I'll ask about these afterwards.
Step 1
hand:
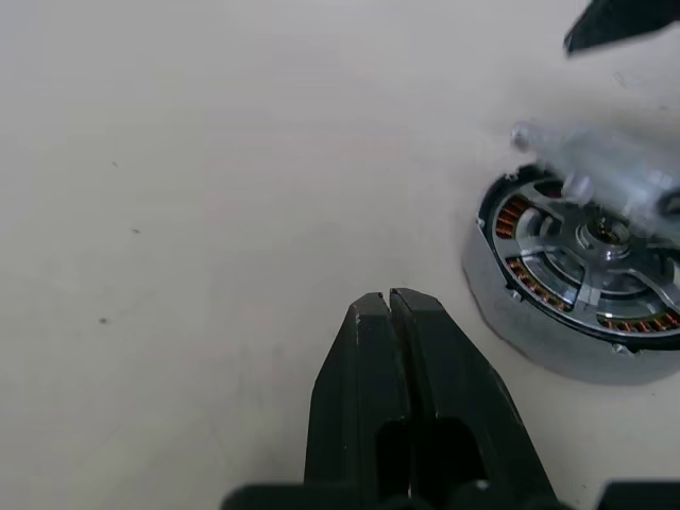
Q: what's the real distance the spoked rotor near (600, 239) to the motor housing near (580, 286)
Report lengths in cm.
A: 2.0
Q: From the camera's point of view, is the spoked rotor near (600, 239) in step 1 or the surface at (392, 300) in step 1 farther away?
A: spoked rotor near (600, 239) in step 1
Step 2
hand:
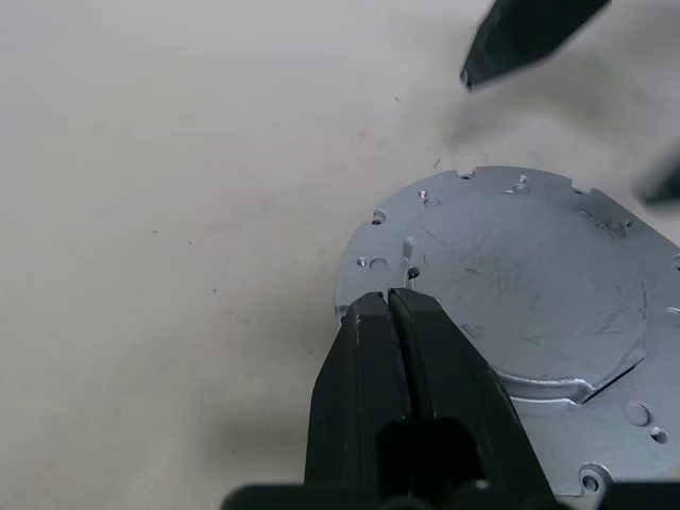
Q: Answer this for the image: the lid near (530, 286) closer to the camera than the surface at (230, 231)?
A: Yes
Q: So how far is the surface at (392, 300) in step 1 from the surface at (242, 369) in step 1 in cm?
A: 7.2
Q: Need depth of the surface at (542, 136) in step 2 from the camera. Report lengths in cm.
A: 19.1
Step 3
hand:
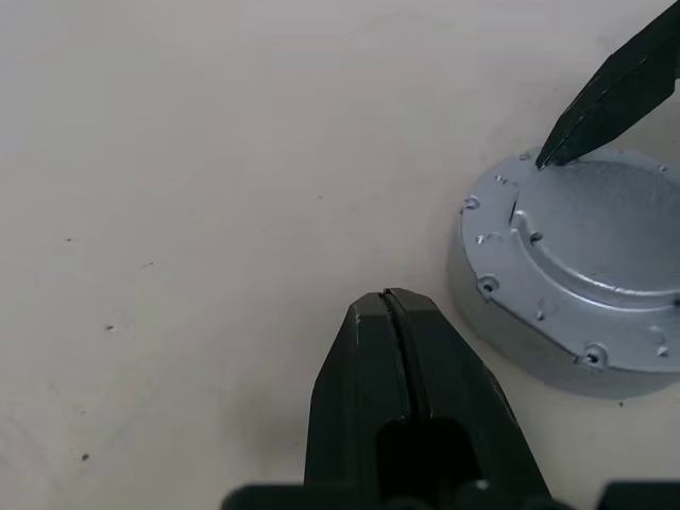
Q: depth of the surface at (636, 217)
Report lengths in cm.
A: 12.9
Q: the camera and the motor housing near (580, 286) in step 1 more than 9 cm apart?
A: Yes
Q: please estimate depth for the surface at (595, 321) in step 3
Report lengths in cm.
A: 11.4
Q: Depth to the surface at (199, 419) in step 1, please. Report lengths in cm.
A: 12.9
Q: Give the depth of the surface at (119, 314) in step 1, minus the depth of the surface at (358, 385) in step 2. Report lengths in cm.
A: 8.9
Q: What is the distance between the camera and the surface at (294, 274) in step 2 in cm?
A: 15.0
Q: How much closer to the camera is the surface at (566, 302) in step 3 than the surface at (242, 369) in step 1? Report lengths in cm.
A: 2.2
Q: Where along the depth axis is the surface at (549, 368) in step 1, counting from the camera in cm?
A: 14.7
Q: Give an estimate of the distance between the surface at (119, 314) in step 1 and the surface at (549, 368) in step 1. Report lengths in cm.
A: 15.6
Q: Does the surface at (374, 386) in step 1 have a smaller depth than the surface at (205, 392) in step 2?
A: Yes
